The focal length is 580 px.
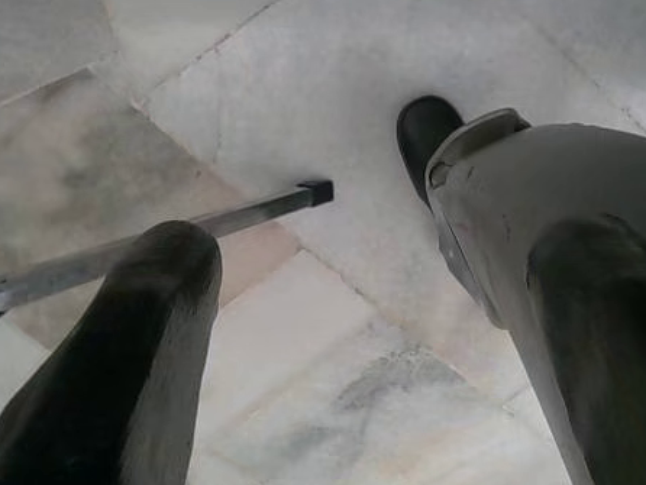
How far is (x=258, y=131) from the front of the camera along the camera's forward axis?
566 millimetres

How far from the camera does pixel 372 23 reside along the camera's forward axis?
0.529 m

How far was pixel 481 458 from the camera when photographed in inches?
26.77

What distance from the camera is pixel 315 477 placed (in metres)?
0.701

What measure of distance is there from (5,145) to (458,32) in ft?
1.508

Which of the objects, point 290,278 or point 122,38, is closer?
point 122,38

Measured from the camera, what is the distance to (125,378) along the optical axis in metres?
0.063

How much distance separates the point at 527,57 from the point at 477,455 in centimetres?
44.8

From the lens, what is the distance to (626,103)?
544 mm

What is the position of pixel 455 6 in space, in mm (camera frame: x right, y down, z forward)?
(122, -217, 522)

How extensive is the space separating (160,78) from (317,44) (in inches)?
6.12

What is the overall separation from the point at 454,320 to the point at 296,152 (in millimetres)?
247

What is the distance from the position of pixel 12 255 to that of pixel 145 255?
614 mm

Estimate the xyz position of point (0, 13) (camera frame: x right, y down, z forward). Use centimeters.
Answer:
(-30.2, -21.5, 53.3)

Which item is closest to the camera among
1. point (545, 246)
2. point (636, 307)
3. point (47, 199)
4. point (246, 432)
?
point (636, 307)

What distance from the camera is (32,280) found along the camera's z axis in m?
0.358

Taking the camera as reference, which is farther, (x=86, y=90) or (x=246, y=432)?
(x=246, y=432)

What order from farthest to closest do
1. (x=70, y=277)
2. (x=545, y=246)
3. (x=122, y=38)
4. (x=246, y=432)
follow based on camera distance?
1. (x=246, y=432)
2. (x=122, y=38)
3. (x=70, y=277)
4. (x=545, y=246)

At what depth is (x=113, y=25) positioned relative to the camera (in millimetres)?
534

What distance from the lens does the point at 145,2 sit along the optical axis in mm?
526

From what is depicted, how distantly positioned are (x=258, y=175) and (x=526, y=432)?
16.61 inches

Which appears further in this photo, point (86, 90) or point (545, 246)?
point (86, 90)

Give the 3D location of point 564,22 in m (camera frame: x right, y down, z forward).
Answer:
(0.223, -0.204, 0.522)
